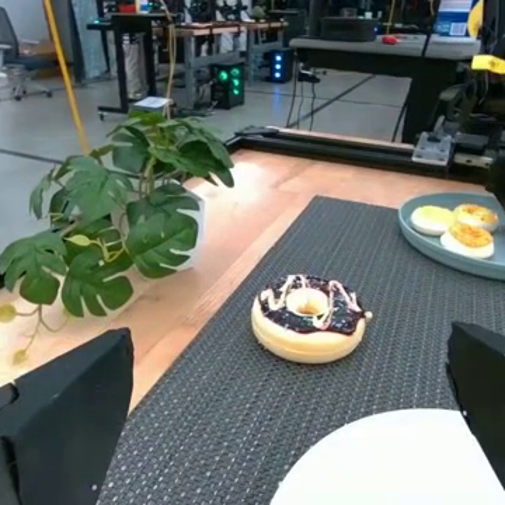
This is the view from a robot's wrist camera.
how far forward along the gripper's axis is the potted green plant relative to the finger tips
24.4 cm

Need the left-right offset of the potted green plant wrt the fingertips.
10.6 cm to the left

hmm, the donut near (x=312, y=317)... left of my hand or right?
right

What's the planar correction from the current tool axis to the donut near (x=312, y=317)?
3.6 cm to the right, 9.3 cm down

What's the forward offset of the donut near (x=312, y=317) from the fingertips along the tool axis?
18.8 cm

